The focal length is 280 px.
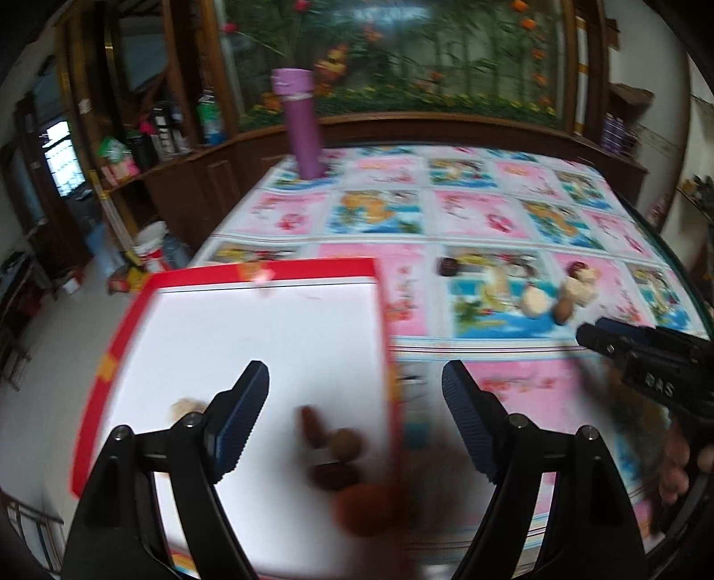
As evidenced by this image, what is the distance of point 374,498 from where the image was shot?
11.2cm

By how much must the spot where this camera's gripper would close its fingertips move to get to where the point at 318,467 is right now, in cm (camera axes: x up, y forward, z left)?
(-6.8, 0.8, 2.1)

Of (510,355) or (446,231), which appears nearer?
(510,355)

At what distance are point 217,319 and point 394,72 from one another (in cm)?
131.9

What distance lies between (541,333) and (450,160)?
1.357 feet

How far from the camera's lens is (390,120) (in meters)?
1.040

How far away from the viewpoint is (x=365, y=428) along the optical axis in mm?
166

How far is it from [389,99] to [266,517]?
1.434m

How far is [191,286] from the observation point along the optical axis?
0.267 metres

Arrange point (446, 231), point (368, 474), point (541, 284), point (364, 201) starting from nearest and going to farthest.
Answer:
point (368, 474) < point (541, 284) < point (446, 231) < point (364, 201)

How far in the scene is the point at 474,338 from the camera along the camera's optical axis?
21.1 centimetres

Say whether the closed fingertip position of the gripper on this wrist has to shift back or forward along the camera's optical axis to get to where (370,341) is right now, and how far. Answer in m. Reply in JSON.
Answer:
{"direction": "forward", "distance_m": 0.087}

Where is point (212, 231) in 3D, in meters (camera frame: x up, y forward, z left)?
(0.358, 1.395, 0.811)

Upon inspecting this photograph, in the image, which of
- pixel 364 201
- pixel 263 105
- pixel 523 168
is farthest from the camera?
pixel 263 105

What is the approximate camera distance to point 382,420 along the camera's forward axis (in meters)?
0.169

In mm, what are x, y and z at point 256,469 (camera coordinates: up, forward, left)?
(-115, 145, 64)

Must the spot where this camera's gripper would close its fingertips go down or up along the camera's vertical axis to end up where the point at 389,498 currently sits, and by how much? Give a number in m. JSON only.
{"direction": "down", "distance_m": 0.071}

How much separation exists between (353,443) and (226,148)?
1.468 metres

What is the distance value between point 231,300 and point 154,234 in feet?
5.523

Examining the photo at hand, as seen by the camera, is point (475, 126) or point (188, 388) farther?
point (475, 126)

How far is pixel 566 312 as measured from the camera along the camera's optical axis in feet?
0.637

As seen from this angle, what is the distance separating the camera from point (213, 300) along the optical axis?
0.846ft

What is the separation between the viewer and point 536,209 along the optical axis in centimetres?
34.8

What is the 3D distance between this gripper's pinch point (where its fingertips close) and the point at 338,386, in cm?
6.8

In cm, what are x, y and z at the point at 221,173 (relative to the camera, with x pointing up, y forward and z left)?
(63.5, 122.0, 69.7)

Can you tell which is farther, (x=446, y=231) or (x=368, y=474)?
(x=446, y=231)

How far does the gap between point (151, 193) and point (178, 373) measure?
5.231ft
